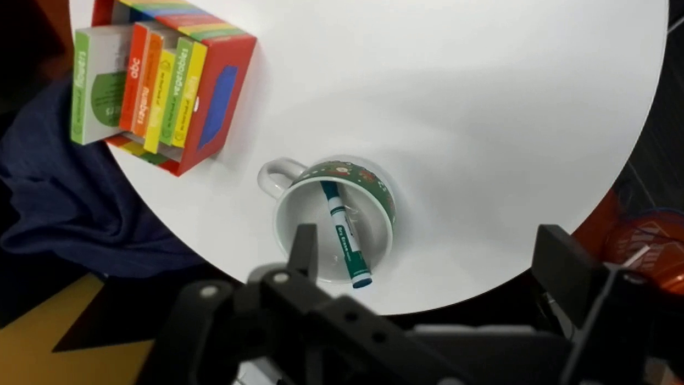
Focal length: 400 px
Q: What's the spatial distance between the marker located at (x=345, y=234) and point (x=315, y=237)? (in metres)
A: 0.262 m
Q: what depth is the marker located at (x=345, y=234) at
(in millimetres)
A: 405 mm
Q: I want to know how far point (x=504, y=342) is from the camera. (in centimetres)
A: 9.1 cm
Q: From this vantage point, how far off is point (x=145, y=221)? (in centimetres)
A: 69.5 cm
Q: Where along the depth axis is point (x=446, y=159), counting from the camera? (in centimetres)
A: 43.8 cm
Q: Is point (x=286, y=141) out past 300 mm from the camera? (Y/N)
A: Y
